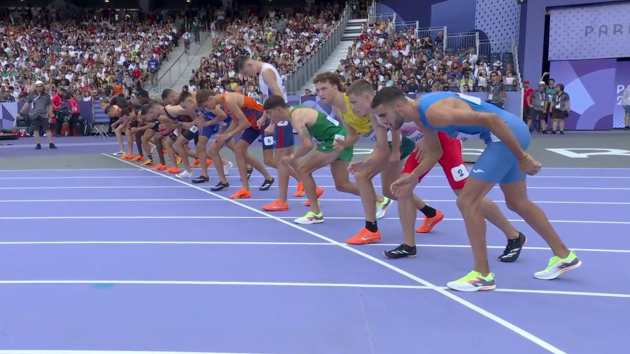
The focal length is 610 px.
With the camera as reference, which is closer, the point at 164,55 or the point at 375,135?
the point at 375,135

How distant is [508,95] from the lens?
64.2 feet

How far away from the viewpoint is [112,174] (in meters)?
11.9

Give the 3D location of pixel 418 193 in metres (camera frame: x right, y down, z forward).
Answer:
(1.56, 0.25, 9.20)

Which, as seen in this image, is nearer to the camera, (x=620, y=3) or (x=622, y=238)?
(x=622, y=238)

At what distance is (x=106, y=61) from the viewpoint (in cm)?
2884

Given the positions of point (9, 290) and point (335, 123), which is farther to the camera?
point (335, 123)

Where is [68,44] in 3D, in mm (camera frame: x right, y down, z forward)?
(-12872, -6931, 31859)

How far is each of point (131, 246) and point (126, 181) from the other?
5099 mm

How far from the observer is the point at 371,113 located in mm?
4812

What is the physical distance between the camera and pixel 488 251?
18.4 feet

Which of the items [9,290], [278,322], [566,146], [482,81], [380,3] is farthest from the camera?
[380,3]

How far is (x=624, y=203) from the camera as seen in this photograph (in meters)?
8.02

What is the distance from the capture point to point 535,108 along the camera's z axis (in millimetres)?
19953

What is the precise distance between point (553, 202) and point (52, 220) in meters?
6.45

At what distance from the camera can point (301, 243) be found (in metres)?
6.07

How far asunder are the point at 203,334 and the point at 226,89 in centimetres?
1907

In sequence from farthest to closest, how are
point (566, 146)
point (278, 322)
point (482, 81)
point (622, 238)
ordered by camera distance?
1. point (482, 81)
2. point (566, 146)
3. point (622, 238)
4. point (278, 322)

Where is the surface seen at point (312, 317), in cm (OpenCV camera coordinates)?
(-2, 91, 394)

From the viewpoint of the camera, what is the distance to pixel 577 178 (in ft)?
33.7

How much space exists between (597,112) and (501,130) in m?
20.1

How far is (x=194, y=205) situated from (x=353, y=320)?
489 centimetres

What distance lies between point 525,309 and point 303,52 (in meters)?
23.5
